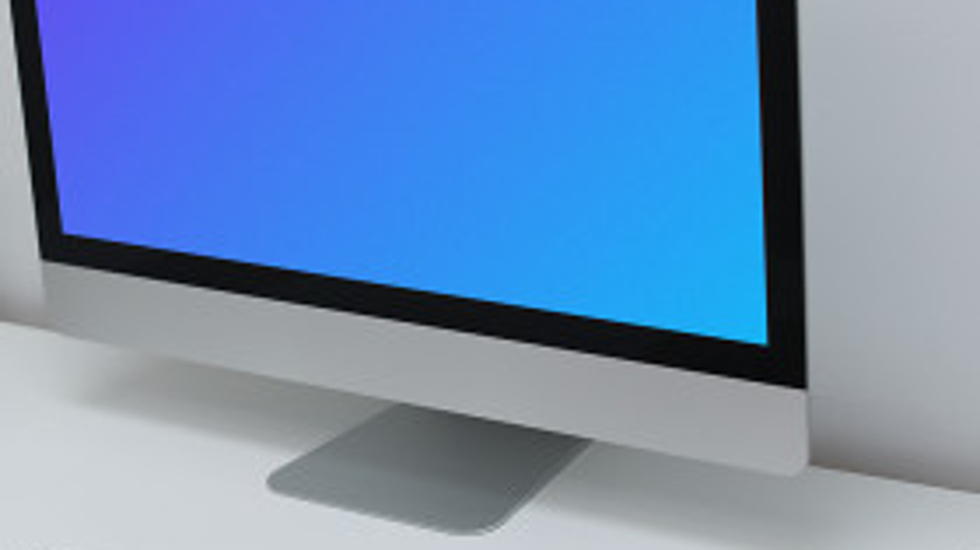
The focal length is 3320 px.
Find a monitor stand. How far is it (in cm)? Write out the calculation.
Pixel: (428, 467)
Edge pixels: (271, 474), (586, 443)
Span in pixels = √((586 − 271)² + (474 − 443)²) = 317 px
Actual span ≈ 23.0 cm
Depth = focal length × actual span ÷ span in pixels = 3320 × 23.0 ÷ 317 = 240.9 cm
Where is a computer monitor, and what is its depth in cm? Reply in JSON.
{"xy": [421, 96], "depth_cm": 230.6}
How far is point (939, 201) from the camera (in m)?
2.323
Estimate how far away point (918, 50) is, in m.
2.296
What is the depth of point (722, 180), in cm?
217.8
